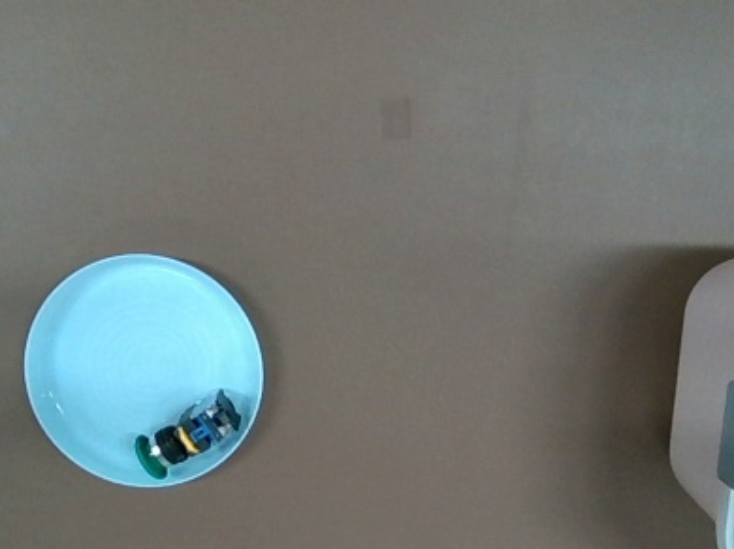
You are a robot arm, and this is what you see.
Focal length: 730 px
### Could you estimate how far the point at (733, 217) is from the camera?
The image puts the point at (733, 217) at a depth of 57.4cm.

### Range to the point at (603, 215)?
Measured from the camera, the point at (603, 215) is 56.9cm away.

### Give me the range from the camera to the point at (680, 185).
Relative to the camera, the point at (680, 185) sits at a depth of 56.9cm.

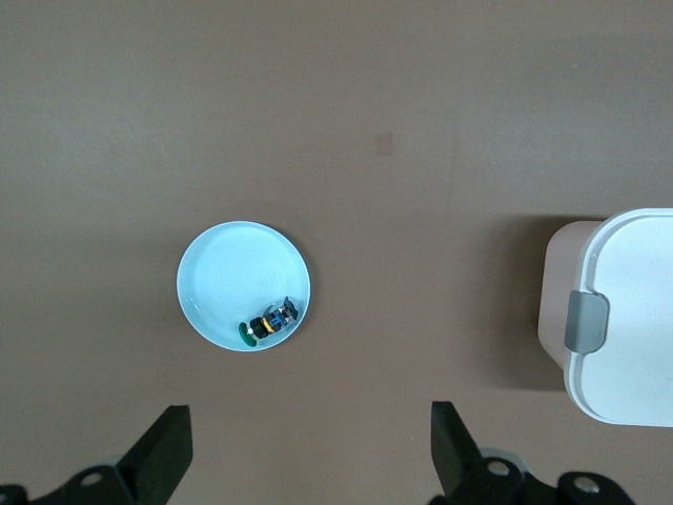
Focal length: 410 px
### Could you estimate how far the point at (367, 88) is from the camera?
The image puts the point at (367, 88) at a depth of 53.1cm.

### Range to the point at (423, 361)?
Measured from the camera, the point at (423, 361) is 59.0cm away.

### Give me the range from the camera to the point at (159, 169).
Relative to the camera, the point at (159, 169) sits at a depth of 55.4cm.

